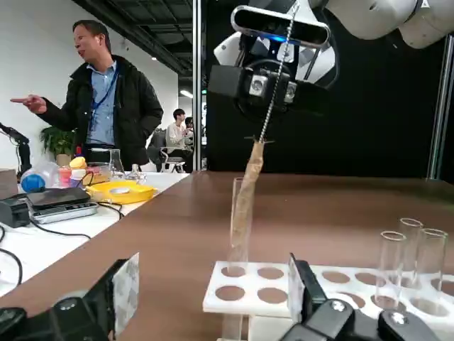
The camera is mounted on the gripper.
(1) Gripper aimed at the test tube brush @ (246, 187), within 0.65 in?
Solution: no
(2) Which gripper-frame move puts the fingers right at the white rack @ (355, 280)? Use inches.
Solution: right: 4.5 in, down: 1.9 in, forward: 2.8 in
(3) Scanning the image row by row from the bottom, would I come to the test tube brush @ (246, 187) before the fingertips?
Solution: no
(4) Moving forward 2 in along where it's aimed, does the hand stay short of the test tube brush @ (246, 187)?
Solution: yes
